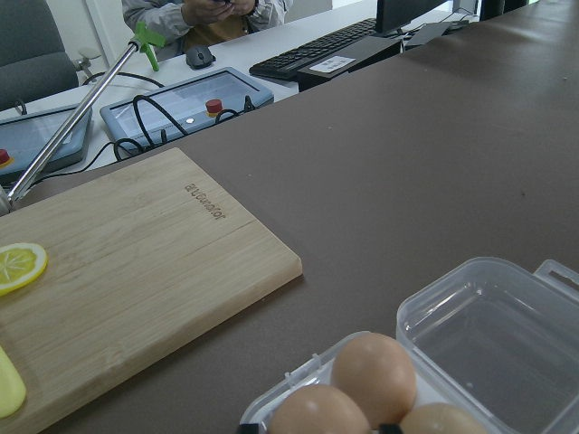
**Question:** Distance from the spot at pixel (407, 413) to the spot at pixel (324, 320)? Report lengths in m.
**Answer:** Looks like 0.10 meters.

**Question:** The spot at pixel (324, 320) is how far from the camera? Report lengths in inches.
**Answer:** Depth: 11 inches.

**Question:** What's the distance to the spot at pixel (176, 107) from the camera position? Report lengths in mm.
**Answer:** 815 millimeters.

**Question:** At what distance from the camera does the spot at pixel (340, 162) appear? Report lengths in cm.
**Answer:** Roughly 45 centimeters from the viewpoint.

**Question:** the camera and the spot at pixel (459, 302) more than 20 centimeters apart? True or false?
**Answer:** true

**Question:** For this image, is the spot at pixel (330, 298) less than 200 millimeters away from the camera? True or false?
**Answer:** false

